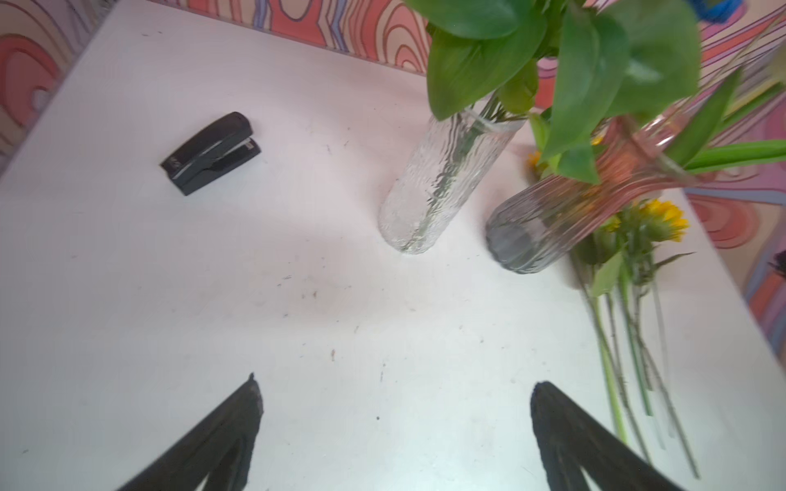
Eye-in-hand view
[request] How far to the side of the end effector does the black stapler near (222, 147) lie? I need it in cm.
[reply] 19.1 centimeters to the left.
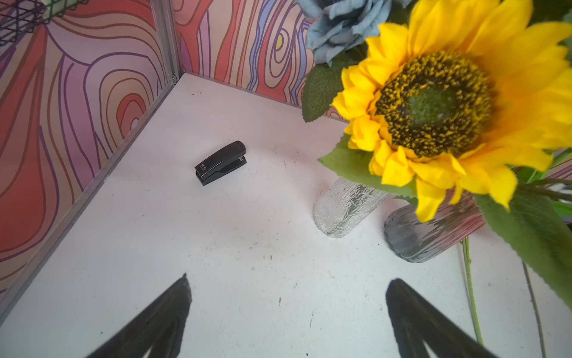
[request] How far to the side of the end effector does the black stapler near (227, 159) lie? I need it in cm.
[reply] 11.4 centimeters to the left.
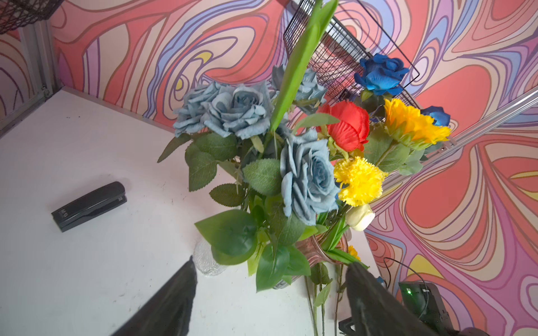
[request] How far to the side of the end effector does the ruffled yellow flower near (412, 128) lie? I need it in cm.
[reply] 17.2 centimeters to the right.
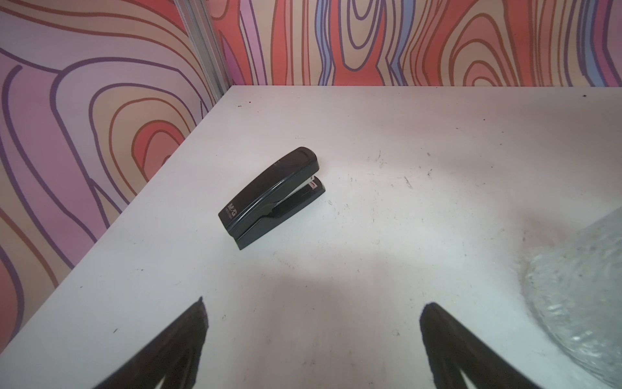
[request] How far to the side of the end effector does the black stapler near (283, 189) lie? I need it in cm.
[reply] 2.5 centimeters to the left.
